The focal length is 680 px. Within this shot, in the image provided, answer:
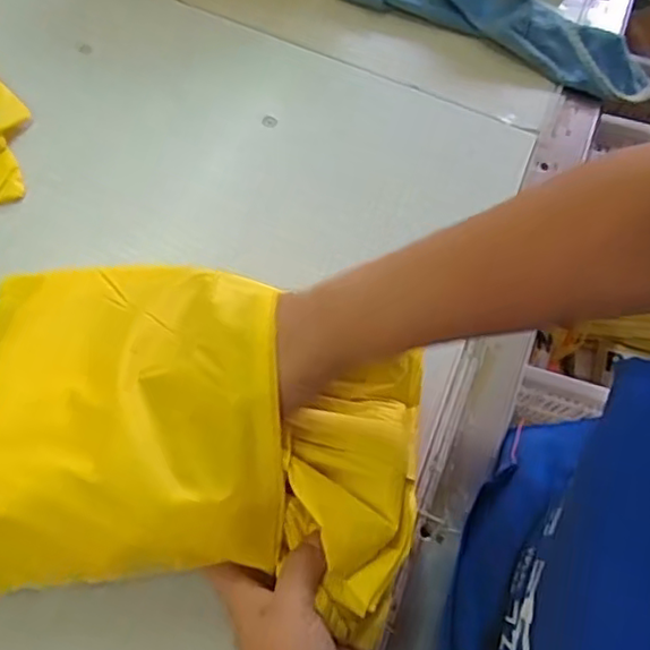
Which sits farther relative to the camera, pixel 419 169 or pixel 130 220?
pixel 419 169

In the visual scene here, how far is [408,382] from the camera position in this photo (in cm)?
50.2

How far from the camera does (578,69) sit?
75.0 cm

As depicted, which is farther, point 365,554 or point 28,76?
point 28,76

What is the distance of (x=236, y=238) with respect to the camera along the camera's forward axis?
1.979 ft

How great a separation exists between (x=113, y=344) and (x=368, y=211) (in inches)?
11.61

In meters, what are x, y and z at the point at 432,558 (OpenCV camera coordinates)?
(0.070, 0.158, 0.511)

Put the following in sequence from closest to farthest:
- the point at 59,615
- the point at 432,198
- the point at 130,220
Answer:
the point at 59,615
the point at 130,220
the point at 432,198

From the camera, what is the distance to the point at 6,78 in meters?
0.620

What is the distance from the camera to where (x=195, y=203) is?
0.610 meters

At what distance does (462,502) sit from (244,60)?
0.476 m

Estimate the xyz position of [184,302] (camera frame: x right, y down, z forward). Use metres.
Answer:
(-0.098, -0.016, 0.460)

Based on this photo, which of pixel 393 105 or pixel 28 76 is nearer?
pixel 28 76

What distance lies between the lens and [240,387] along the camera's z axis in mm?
403

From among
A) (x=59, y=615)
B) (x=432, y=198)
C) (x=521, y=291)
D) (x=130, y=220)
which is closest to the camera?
(x=521, y=291)

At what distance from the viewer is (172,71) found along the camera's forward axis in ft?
2.215

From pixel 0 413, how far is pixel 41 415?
1.11 inches

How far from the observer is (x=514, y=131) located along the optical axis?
0.719 metres

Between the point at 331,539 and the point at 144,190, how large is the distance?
0.356m

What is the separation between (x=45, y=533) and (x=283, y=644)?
14.5cm

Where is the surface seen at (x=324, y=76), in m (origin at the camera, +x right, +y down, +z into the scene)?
(-0.001, -0.267, 0.704)

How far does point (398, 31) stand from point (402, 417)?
482 mm

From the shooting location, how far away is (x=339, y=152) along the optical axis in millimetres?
668
